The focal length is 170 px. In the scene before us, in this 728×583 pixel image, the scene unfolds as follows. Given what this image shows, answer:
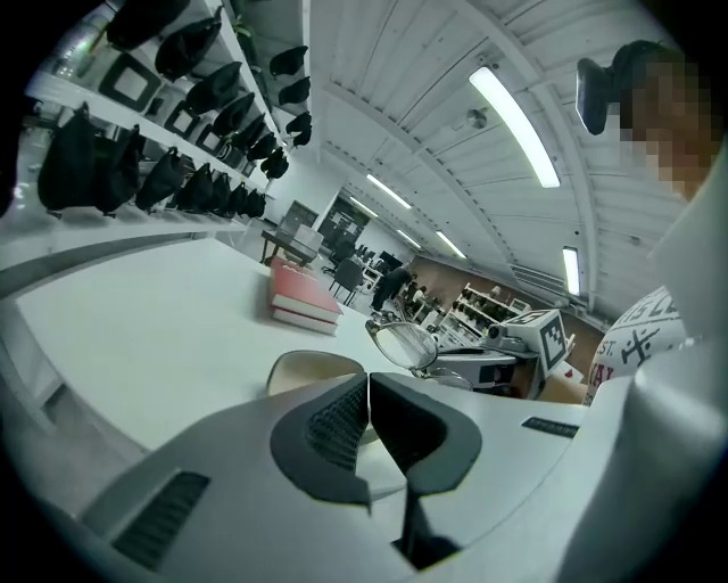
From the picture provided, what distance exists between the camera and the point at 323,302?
1.369ft

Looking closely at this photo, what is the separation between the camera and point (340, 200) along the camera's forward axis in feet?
14.532

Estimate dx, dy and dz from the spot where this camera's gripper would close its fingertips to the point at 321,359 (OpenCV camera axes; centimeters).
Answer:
(-7.5, 5.5, 13.8)

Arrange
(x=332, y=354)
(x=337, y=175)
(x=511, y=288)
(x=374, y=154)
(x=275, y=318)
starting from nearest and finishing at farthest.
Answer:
(x=332, y=354)
(x=275, y=318)
(x=374, y=154)
(x=511, y=288)
(x=337, y=175)

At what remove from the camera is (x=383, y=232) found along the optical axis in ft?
15.109

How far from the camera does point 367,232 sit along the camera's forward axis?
4570 mm

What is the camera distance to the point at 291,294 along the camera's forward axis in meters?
0.345

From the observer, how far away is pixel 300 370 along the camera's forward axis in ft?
0.753

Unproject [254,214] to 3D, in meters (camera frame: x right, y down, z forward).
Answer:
(-1.022, -0.683, 1.346)

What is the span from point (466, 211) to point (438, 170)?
933mm

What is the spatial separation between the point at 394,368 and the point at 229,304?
0.439 m

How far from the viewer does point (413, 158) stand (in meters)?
2.474

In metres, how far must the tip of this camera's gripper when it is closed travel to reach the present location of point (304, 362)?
0.164

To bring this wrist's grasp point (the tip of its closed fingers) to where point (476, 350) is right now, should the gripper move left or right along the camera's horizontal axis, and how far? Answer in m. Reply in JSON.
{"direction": "right", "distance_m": 0.139}

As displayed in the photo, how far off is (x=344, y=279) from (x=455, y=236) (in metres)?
3.334

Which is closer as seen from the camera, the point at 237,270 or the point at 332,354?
the point at 332,354

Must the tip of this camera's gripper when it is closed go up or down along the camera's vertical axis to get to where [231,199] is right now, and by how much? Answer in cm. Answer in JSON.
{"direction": "up", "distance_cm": 65.7}

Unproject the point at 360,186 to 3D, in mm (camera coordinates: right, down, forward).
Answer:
(-146, -2820, 4298)

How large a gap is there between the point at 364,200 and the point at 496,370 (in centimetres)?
490.7

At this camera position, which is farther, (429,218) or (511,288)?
(429,218)

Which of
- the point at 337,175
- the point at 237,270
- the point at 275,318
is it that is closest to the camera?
the point at 275,318

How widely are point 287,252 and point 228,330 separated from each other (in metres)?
2.246

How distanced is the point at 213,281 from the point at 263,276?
18.7 cm

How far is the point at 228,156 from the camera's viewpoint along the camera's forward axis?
2.661 ft

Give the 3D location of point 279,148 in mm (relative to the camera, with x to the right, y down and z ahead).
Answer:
(-706, -1152, 1087)

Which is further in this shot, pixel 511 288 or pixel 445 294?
pixel 445 294

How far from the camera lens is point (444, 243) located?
4319 mm
